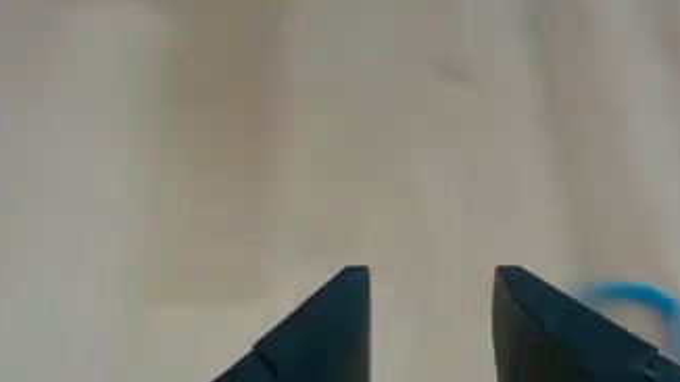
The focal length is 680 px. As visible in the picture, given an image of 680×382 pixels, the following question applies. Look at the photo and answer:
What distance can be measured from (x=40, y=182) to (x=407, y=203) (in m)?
0.13

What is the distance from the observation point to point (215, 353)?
0.20 metres

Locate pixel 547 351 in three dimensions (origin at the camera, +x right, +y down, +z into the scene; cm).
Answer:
(2.5, 1.9, 8.0)

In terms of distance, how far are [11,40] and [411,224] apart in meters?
0.17

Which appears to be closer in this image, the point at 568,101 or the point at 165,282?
the point at 165,282

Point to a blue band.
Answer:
(635, 305)

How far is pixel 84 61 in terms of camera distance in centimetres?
25.9

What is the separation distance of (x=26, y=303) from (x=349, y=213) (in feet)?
0.34

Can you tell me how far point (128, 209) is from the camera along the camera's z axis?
0.747 ft

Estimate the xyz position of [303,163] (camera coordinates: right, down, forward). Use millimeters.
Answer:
(-12, -9, 232)

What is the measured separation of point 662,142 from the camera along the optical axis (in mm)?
228

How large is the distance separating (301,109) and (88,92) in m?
0.08

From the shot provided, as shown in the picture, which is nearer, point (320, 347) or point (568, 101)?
point (320, 347)

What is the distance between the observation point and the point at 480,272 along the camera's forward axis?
8.24 inches

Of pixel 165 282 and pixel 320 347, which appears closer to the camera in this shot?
pixel 320 347

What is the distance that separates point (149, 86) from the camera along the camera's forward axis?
0.827ft

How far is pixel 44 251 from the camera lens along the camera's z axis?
0.22 m

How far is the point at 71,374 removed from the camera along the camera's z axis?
202 mm
